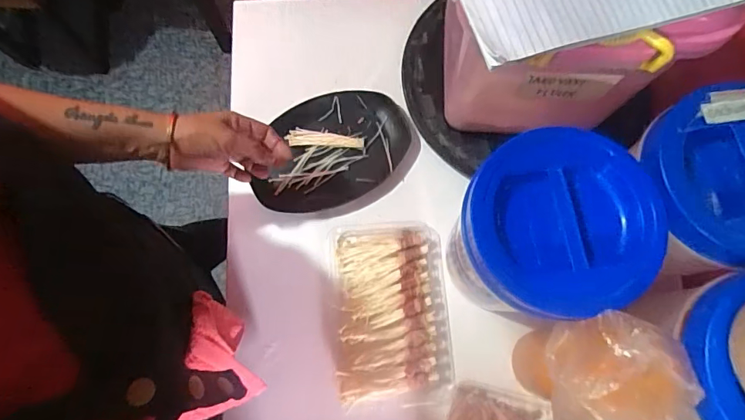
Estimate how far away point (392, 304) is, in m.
0.559
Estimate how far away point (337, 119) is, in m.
0.618
